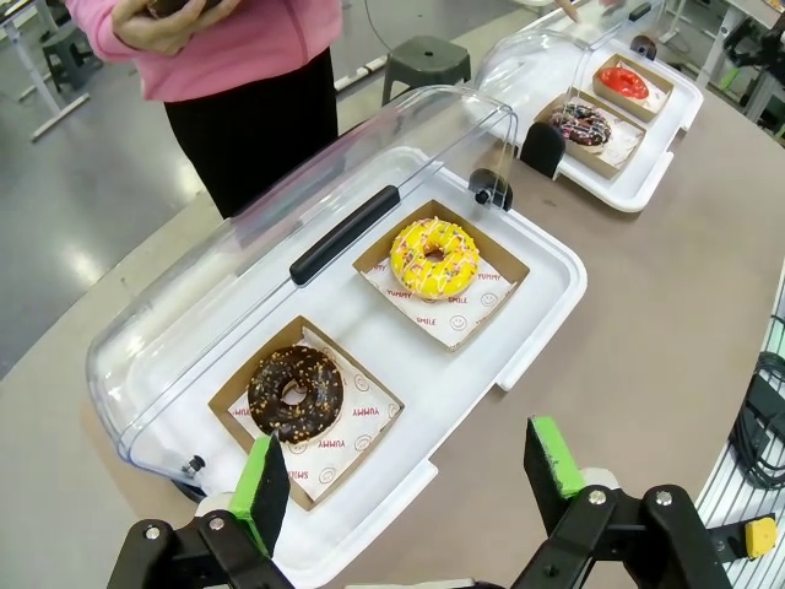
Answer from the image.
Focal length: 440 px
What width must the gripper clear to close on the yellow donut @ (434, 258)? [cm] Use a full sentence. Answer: The real width of the yellow donut @ (434, 258) is roughly 9.1 cm.
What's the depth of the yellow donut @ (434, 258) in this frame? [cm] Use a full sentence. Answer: The distance between the lens and the yellow donut @ (434, 258) is 47.4 cm.
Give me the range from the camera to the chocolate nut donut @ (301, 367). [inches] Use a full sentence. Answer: From where the picture was taken, the chocolate nut donut @ (301, 367) is about 16.0 in away.
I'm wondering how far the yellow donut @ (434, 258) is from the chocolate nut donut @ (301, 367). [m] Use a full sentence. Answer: The direct distance between the chocolate nut donut @ (301, 367) and the yellow donut @ (434, 258) works out to 0.183 m.
